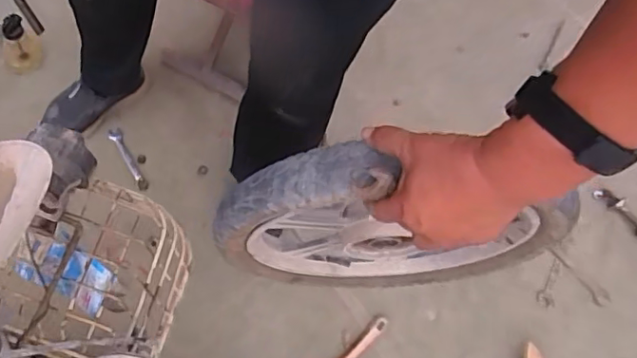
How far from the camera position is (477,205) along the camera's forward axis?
1.449 feet

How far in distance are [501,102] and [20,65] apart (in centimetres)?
105.1

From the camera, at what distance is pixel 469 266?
797 mm

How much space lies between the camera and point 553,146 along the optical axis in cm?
40.0

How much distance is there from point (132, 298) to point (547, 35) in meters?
1.21

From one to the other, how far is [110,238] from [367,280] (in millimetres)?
386

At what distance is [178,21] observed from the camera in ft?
3.54

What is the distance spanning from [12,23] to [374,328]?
920 millimetres

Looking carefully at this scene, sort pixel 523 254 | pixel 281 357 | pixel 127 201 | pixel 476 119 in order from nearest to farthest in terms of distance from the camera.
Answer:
pixel 127 201
pixel 523 254
pixel 281 357
pixel 476 119

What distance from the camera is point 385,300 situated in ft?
3.64

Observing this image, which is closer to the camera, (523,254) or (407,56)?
(523,254)

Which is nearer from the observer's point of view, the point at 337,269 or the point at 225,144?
the point at 337,269

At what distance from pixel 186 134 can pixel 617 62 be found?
0.92 meters

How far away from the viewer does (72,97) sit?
1054 millimetres

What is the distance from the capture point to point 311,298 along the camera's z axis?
3.575 ft

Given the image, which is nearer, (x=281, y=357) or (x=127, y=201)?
(x=127, y=201)

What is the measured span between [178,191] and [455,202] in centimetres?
74.4

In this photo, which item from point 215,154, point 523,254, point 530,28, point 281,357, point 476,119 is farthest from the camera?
point 530,28

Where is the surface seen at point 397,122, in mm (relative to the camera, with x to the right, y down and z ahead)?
(167, -129, 1283)

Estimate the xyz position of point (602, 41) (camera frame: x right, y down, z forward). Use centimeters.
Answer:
(16.8, -8.6, 37.2)

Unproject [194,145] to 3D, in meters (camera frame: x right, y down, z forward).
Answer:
(-0.263, -0.069, 1.150)

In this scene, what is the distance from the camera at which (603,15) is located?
0.38m

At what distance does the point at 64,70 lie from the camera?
45.21 inches
